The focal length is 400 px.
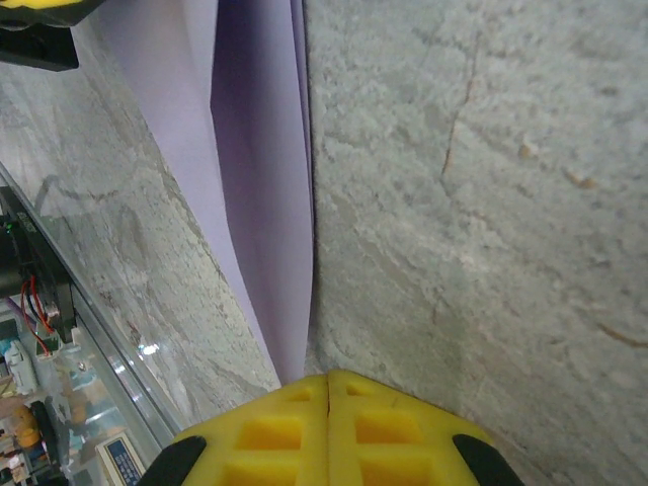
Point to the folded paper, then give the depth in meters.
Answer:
[263, 152], 0.090 meters

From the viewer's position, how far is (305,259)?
3.50 inches

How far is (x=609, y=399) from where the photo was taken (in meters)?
0.05

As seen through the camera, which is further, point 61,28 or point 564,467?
point 61,28

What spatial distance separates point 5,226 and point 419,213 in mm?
412

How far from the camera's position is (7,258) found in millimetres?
329

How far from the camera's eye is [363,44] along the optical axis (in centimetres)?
6.8

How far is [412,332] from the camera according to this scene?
2.95 inches

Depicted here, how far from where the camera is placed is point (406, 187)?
6.9 cm

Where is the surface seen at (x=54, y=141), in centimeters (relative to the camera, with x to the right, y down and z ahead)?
(-16.2, -6.1, 23.3)

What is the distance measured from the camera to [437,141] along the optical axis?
0.205ft

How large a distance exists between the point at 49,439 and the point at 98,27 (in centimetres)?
68.3

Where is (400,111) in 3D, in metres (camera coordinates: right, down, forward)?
(0.013, -0.022, 0.066)

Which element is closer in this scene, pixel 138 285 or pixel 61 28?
pixel 61 28

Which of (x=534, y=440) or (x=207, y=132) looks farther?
(x=207, y=132)

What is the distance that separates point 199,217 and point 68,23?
0.211 feet

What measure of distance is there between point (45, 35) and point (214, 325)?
0.360 ft

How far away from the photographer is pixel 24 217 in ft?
1.17
